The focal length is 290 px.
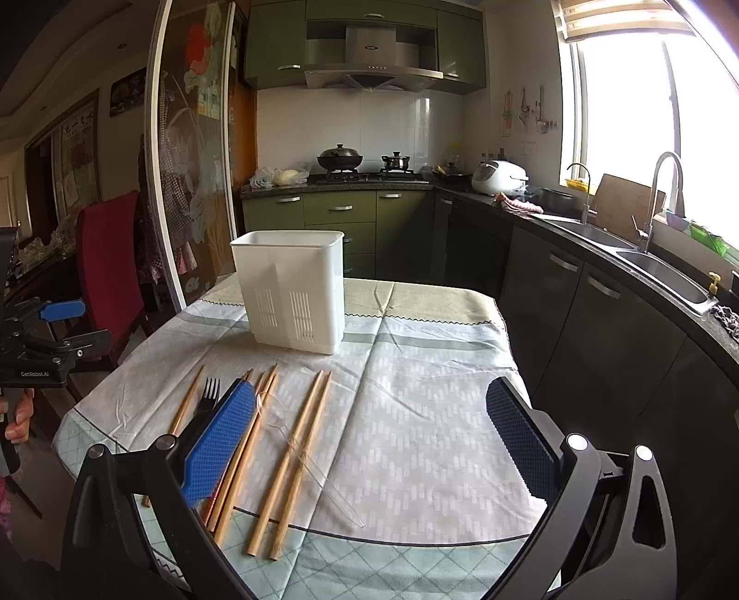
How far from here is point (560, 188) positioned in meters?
1.246

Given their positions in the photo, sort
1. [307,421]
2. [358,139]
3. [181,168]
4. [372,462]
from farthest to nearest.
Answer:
[358,139]
[181,168]
[307,421]
[372,462]

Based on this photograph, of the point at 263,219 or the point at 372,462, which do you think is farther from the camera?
the point at 263,219

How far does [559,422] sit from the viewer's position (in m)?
0.760

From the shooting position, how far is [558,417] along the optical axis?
0.769 metres

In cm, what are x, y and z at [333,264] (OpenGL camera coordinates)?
(-3.9, 4.7, -32.7)

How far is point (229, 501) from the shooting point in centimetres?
19.0

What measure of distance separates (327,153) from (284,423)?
1.888 meters

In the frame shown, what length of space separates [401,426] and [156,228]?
0.946 metres

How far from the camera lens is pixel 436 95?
1.878m

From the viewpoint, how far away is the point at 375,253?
6.377 ft

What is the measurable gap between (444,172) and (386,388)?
181.0 cm

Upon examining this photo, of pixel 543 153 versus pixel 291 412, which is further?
pixel 543 153

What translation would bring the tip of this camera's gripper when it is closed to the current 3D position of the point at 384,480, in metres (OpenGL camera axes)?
(0.015, -0.125, -0.096)

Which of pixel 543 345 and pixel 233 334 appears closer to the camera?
pixel 233 334

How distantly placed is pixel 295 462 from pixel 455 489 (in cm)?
15.3

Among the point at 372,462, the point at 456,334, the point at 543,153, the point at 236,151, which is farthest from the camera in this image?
the point at 236,151

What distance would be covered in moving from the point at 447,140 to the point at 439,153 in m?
0.149

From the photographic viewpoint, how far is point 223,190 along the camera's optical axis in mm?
1361

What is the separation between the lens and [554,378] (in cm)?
80.8

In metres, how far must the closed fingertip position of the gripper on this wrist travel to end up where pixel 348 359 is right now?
0.255

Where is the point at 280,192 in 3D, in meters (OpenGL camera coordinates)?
(-0.546, 0.708, -1.636)

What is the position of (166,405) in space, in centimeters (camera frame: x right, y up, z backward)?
(-25.9, -13.1, -28.2)

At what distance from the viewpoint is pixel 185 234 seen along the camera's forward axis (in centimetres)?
95.3

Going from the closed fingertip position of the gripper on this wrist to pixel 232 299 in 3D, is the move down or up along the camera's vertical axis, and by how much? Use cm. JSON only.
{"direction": "up", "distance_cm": 4.6}

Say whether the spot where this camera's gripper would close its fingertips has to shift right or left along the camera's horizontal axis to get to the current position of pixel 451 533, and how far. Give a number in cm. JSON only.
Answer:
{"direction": "right", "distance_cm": 6.9}

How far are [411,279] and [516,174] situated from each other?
106.4 centimetres
